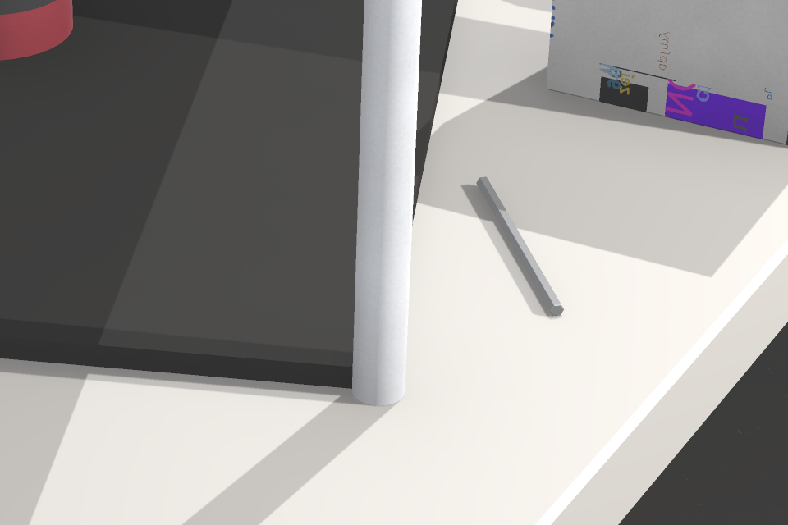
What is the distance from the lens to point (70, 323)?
643mm

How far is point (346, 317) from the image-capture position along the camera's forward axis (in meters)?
0.65

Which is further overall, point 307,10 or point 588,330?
point 307,10

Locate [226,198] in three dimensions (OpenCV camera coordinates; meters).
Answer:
(-0.046, -0.018, 0.703)

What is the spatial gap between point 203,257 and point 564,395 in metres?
0.11

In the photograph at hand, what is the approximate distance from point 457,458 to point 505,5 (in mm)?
263

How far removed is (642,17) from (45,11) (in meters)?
0.18

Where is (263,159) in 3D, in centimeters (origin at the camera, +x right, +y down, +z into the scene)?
(-3.7, -2.9, 72.3)

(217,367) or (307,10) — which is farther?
(307,10)

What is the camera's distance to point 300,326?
2.119ft

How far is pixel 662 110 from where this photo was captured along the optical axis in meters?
0.77

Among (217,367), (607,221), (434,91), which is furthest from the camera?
(434,91)

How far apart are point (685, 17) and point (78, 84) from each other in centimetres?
18.0

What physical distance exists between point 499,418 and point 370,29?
0.348 ft

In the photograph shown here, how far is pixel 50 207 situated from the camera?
2.278 ft

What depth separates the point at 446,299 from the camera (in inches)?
26.47

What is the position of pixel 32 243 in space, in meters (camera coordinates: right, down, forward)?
(-0.096, -0.005, 0.677)

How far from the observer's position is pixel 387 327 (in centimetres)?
61.6

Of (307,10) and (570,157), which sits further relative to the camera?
(307,10)

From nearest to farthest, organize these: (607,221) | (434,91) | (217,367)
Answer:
1. (217,367)
2. (607,221)
3. (434,91)

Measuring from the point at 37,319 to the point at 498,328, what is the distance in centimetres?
11.8

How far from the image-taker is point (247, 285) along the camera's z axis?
2.174ft

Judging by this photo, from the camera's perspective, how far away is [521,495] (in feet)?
1.96
